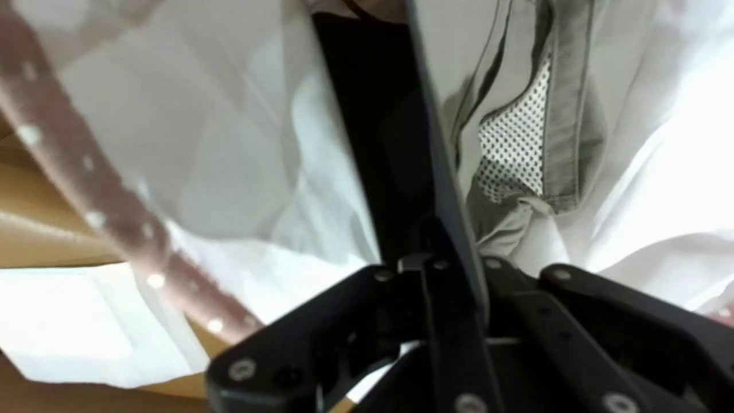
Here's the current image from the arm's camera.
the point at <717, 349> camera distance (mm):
92
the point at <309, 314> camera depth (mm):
103
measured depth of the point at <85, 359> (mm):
842
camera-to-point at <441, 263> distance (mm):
129
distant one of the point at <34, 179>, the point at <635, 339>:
point at <34, 179>
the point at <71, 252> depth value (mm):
693
